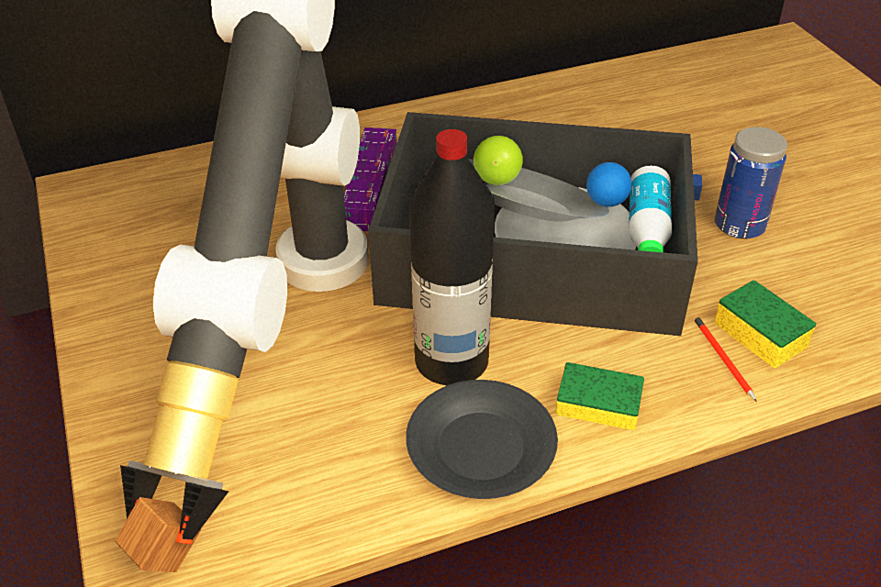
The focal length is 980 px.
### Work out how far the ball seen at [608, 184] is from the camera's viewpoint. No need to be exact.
1.2 m

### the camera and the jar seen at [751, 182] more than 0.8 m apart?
yes

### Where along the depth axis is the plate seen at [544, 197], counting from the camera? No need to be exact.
1.3 m

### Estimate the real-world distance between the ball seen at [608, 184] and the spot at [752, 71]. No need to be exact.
0.6 m

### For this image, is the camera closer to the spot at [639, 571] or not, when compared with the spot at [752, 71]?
no

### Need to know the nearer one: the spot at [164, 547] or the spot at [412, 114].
the spot at [164, 547]

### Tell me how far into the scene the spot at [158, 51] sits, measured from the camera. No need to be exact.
1.4 m

